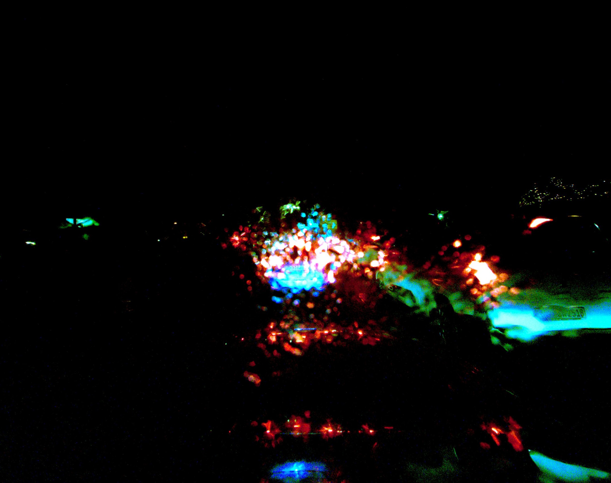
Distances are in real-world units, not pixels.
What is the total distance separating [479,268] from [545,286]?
68 centimetres

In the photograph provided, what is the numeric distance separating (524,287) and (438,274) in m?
0.92

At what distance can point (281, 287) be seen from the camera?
18.6ft

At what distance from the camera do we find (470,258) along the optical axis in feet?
9.19

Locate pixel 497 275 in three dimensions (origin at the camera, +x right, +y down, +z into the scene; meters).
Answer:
(2.17, 0.41, 2.65)

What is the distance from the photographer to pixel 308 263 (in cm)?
580

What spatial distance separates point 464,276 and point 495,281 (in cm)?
30

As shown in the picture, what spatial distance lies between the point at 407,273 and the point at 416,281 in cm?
39

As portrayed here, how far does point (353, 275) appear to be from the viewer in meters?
9.98

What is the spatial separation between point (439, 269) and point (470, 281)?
59cm

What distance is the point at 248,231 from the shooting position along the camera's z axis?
53068 mm

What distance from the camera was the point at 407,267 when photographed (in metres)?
4.37

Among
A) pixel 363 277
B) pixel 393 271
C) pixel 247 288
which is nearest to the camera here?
pixel 393 271

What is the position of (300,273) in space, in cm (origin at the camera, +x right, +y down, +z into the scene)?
(-23, 83, 570)

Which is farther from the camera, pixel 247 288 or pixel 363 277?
pixel 363 277

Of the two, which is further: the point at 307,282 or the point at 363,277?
the point at 363,277

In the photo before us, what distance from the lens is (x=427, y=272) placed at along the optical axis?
3639 millimetres

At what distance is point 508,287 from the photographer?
2601 millimetres

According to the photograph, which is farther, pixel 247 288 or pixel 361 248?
pixel 361 248

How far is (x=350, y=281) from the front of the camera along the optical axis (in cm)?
877

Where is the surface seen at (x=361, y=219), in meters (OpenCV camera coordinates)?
(10.85, -4.25, 47.67)

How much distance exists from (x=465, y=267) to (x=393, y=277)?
2326 millimetres

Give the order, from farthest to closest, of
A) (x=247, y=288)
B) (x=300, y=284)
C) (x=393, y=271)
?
1. (x=247, y=288)
2. (x=300, y=284)
3. (x=393, y=271)
